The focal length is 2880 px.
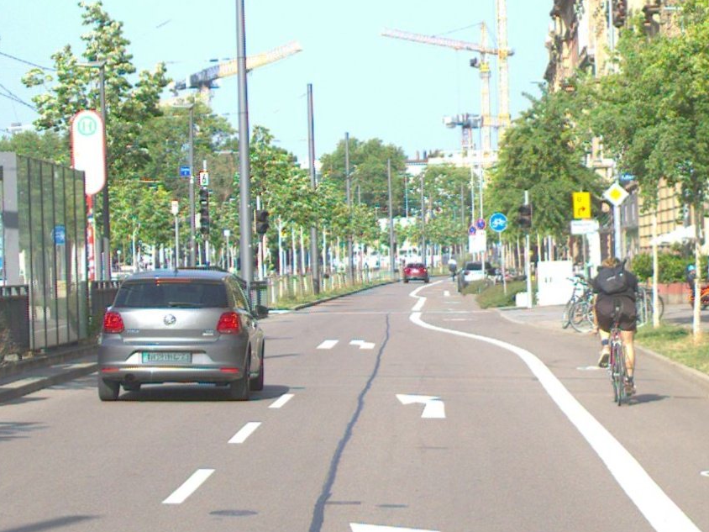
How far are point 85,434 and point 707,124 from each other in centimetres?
2367

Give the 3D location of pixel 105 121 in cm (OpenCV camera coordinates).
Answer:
(-412, -237, 4760)

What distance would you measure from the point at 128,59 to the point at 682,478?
102 ft

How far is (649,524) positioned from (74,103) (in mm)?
34331

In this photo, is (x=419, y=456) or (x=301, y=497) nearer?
(x=301, y=497)

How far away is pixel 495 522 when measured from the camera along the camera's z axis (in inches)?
679

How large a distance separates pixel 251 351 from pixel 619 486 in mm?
11148

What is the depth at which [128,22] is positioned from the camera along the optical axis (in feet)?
167

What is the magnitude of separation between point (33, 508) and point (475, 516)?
9.09 feet

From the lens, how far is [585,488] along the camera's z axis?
19.6m

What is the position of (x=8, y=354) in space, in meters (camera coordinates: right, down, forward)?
(-4.01, 1.02, 33.38)

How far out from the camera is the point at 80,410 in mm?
29449

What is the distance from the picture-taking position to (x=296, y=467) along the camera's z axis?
21222 mm

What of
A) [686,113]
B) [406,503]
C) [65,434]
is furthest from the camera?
[686,113]

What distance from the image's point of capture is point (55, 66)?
5081cm

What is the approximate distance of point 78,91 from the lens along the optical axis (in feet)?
166

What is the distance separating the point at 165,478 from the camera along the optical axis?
66.5 feet

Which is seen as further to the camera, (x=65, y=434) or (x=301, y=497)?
(x=65, y=434)

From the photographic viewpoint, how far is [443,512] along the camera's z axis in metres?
17.8

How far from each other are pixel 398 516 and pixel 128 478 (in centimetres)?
321

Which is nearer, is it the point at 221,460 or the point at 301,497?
the point at 301,497

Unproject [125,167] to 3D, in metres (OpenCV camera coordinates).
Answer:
(-3.79, -1.61, 47.58)

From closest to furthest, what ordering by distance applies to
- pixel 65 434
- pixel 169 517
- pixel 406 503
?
pixel 169 517 < pixel 406 503 < pixel 65 434
